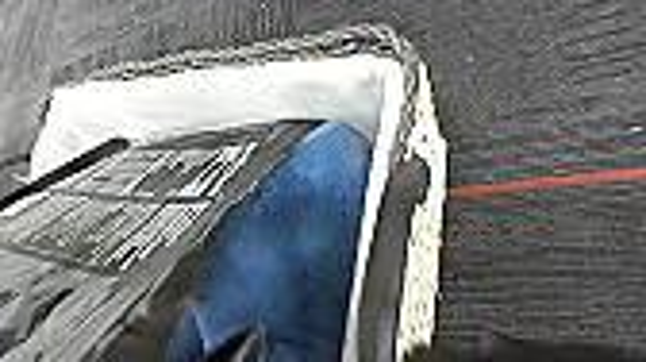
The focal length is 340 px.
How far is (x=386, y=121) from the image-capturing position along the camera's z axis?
0.182 meters

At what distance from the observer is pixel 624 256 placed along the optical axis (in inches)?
10.04

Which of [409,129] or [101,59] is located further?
[101,59]

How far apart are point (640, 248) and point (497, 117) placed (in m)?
0.149

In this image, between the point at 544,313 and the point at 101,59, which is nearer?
the point at 544,313

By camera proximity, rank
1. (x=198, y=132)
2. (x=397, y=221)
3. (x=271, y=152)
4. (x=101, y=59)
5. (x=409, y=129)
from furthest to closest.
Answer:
(x=101, y=59)
(x=198, y=132)
(x=271, y=152)
(x=409, y=129)
(x=397, y=221)

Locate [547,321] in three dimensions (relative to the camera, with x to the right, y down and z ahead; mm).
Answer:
(187, 110, 266)

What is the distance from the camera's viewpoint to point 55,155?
35.5cm

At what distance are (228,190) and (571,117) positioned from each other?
0.297 m

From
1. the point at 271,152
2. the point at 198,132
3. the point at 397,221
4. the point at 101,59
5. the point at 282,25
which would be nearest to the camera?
the point at 397,221

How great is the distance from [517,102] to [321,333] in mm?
273

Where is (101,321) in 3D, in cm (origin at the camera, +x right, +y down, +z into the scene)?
(-8.8, 5.7, 13.9)

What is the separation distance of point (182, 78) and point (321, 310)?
0.681ft

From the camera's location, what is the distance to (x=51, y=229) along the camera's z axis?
0.221 meters

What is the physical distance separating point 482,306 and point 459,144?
0.490 feet

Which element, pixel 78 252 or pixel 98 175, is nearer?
pixel 78 252

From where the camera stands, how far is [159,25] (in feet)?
1.982

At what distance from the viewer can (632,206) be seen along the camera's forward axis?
26.0cm

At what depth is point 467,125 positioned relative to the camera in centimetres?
33.0

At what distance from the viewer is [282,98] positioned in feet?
0.865

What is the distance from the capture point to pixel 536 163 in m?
0.296

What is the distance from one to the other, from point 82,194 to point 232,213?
0.404ft

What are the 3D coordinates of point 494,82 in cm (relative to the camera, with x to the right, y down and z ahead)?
(17.7, -9.9, 32.8)
